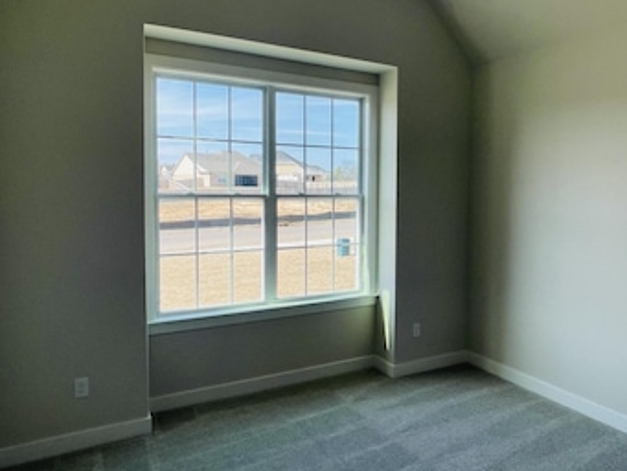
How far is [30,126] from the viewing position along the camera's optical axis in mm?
2755

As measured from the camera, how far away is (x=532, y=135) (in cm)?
349

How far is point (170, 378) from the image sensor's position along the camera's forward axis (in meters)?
3.44

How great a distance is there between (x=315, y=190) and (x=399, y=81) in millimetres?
1047

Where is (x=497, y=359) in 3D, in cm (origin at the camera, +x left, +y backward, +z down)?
(-148, -391, 98)

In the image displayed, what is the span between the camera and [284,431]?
122 inches

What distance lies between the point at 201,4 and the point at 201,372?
7.72ft

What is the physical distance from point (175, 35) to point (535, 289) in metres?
2.99

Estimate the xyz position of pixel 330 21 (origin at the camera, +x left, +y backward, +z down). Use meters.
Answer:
(-0.13, -3.39, -1.48)

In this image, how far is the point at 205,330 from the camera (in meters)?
3.51

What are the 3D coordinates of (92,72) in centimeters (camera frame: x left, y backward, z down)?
(119, -286, -90)

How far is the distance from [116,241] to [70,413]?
962 millimetres

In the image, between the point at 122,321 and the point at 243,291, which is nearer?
the point at 122,321

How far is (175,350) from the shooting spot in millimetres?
3448

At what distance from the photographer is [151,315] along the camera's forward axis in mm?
3398

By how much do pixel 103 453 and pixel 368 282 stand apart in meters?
2.12

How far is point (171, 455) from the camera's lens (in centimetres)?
288

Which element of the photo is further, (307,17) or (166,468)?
(307,17)

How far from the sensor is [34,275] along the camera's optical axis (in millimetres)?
2830

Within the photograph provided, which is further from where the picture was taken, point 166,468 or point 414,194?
point 414,194

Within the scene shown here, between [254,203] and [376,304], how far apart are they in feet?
4.22
